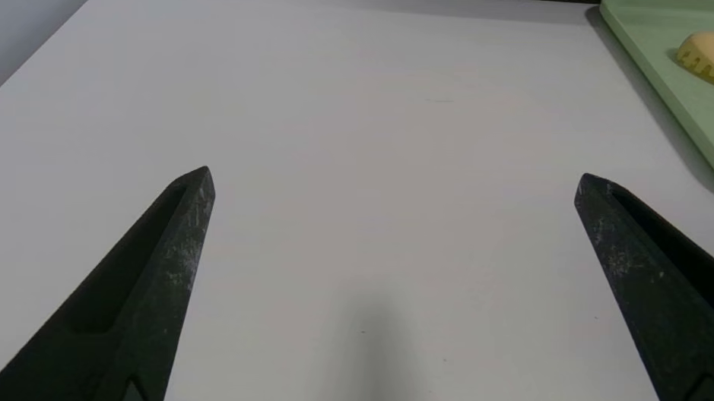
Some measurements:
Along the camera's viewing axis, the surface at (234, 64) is 33 cm out.
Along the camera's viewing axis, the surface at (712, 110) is 32 cm out.
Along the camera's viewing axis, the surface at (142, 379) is 8 cm out.
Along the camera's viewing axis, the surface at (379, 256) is 22 cm out.
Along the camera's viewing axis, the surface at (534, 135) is 29 cm out.
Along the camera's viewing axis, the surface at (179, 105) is 30 cm out.
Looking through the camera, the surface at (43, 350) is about 7 cm away.
